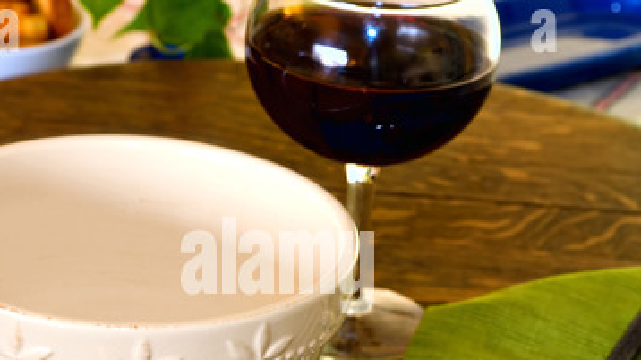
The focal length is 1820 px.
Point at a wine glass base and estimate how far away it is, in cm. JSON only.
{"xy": [375, 332], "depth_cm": 68.5}
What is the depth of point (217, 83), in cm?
89.4
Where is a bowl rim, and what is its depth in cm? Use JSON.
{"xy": [102, 325], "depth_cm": 51.6}
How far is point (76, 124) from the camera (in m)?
0.835
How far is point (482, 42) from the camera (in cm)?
67.2
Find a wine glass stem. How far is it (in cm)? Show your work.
Location: (364, 224)
Edge pixels: (360, 165), (362, 312)
Apparent size = √((362 − 360)² + (312 − 165)²) = 147 px
True size ≈ 5.6 cm
Depth = focal length × true size ÷ apparent size = 1820 × 5.6 ÷ 147 = 69.3 cm
